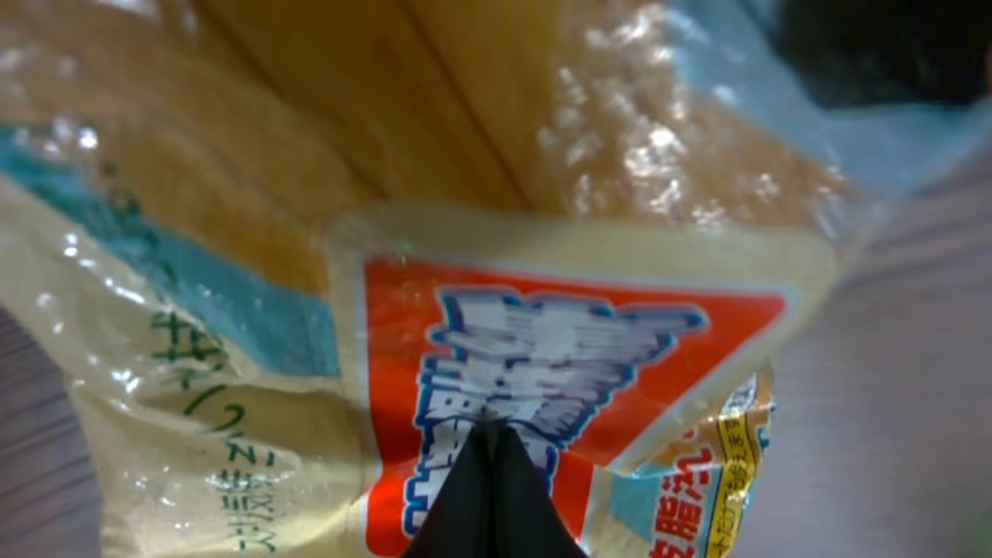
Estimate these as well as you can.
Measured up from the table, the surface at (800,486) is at 0.0 cm.
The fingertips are 2.2 cm off the table.
